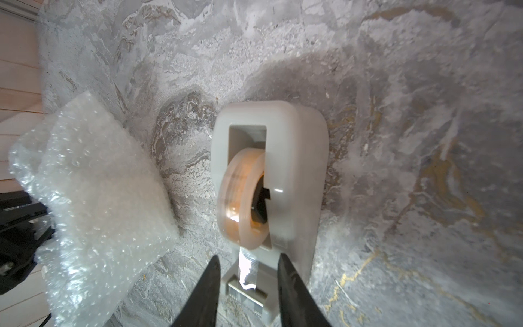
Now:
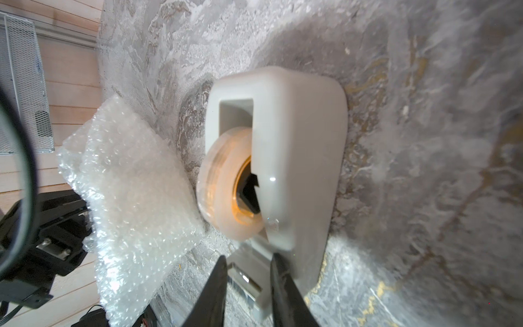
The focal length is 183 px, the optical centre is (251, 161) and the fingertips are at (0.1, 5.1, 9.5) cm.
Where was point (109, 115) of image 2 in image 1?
[79, 113]
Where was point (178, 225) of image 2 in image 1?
[153, 231]
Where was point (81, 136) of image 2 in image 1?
[41, 133]
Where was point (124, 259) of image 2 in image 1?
[93, 268]
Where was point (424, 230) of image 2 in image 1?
[374, 234]
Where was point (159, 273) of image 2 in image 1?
[127, 283]
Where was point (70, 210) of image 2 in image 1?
[18, 216]
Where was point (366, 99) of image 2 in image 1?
[339, 134]
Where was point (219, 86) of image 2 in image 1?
[229, 110]
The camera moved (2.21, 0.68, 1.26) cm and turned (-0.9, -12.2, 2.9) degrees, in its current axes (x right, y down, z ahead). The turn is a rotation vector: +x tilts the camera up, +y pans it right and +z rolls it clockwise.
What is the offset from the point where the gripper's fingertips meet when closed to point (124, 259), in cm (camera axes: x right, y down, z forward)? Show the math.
In image 1: (93, 268)
Lens distortion: small
With the camera's turn undone = (93, 268) rotated by (0.9, 12.2, -2.9) degrees = (157, 256)
Shift in x = 157 − 124 = 33 px
Pixels from centre = 157 − 251 = -94 px
Depth = (focal length × move right − pixels from centre × move ahead) ÷ shift = (183 × 2.21 − (-94) × 1.26) ÷ 33 = (404.43 − (-118.44)) ÷ 33 = 522.87 ÷ 33 = 15.8 cm
Right of the camera ≈ -11.0 cm
Down from the camera ≈ 7.9 cm
From the fingertips = (right, down, depth) − fingertips = (-11.0, 7.9, 15.8) − (0.1, 5.1, 9.5) = (-11.1, 2.8, 6.3) cm
Would closing now pinch that exact spot? no
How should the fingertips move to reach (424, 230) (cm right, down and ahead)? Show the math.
In image 1: (374, 234)
Lens distortion: small
With the camera's turn undone = (374, 234) rotated by (0.9, 12.2, -2.9) degrees = (445, 236)
Shift in x = 445 − 424 = 21 px
Pixels from centre = 445 − 251 = 194 px
Depth = (focal length × move right − pixels from centre × move ahead) ÷ shift = (183 × 2.21 − 194 × 1.26) ÷ 21 = (404.43 − 244.44) ÷ 21 = 159.99 ÷ 21 = 7.6 cm
Right of the camera ≈ 7.2 cm
Down from the camera ≈ 2.7 cm
From the fingertips = (right, down, depth) − fingertips = (7.2, 2.7, 7.6) − (0.1, 5.1, 9.5) = (7.1, -2.4, -1.9) cm
Would closing now pinch that exact spot? no
